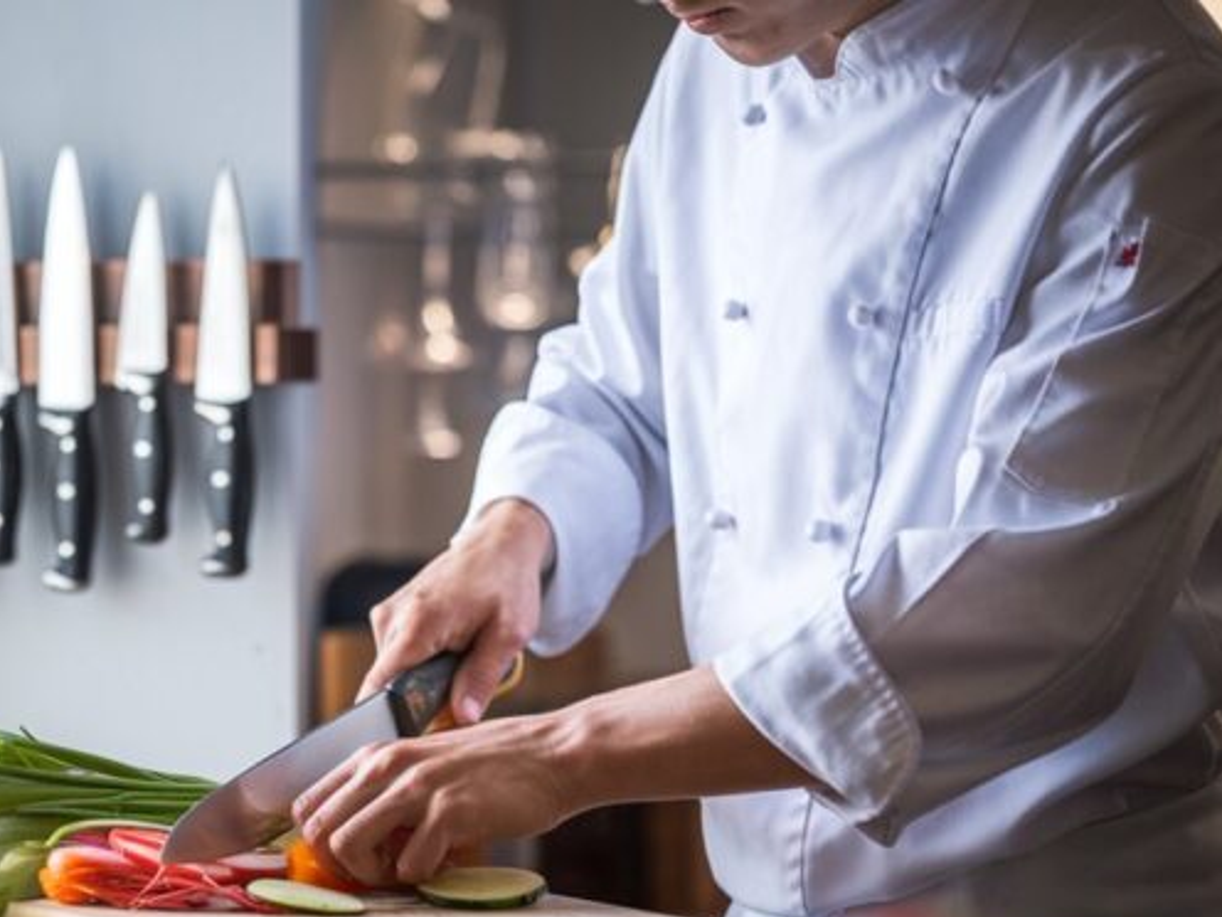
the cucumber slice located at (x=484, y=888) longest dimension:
0.07 meters
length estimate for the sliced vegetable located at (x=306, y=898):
0.06 meters
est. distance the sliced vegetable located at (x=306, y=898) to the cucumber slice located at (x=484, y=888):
0.11 meters
